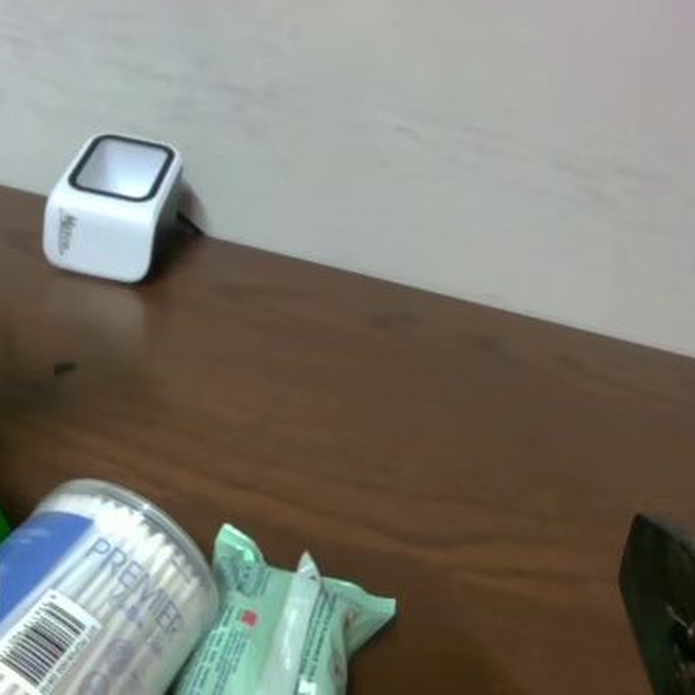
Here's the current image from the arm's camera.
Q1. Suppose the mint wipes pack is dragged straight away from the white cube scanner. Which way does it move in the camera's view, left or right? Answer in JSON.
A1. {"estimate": "right"}

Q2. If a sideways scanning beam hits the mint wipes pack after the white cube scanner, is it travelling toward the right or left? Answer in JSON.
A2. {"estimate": "right"}

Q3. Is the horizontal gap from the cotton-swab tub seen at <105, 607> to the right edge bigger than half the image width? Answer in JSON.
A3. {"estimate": "yes"}

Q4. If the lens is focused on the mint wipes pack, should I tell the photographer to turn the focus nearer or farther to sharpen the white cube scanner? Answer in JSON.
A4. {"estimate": "farther"}

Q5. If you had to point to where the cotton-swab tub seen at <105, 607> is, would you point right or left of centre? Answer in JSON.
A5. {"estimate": "left"}

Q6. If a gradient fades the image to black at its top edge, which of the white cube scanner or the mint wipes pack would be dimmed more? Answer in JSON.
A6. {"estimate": "the white cube scanner"}

